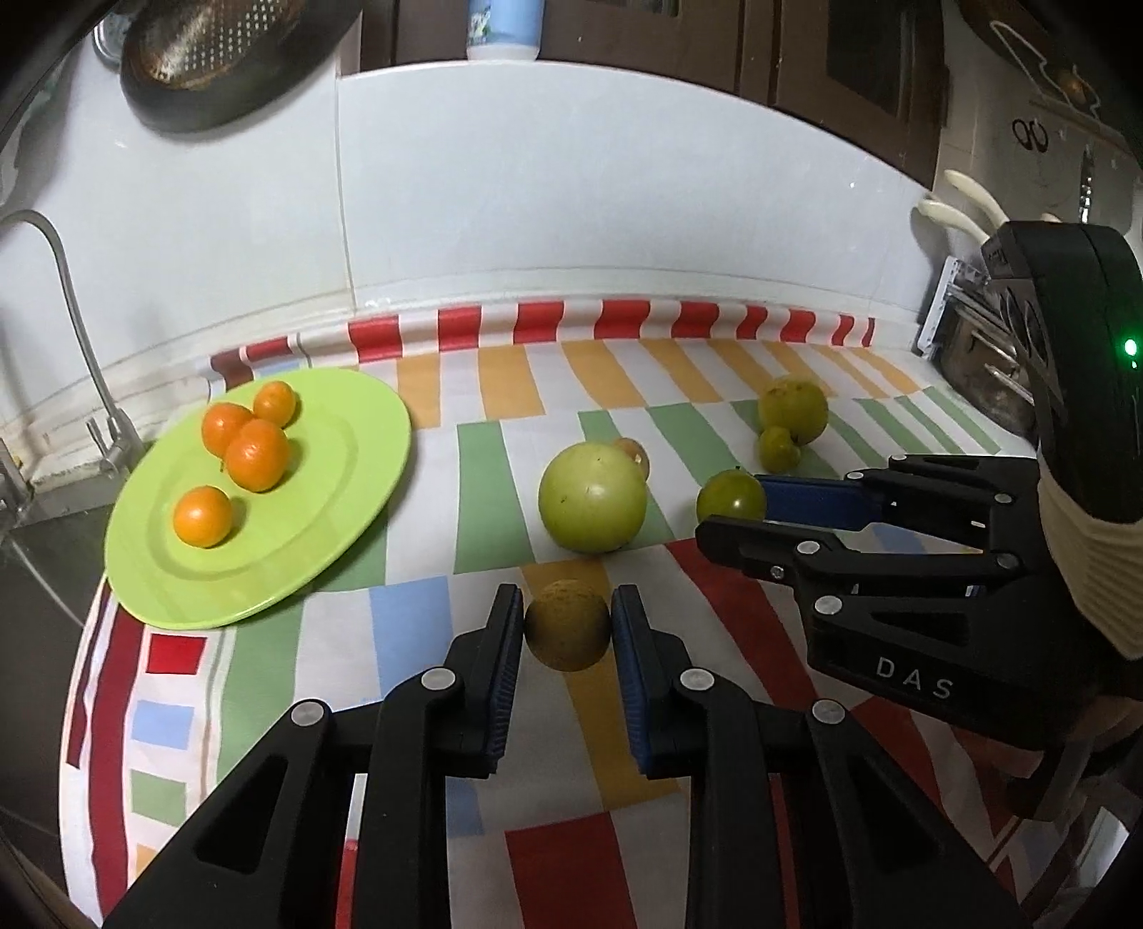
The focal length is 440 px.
Width of the large green tomato located at (593, 492) please. A rough figure will do. 5 centimeters
Give me the range from the camera to the small brown round fruit located at (565, 620). A rough figure will do. 11 centimeters
Who's closer to the camera, the green plate or the large green tomato located at (593, 492)? the large green tomato
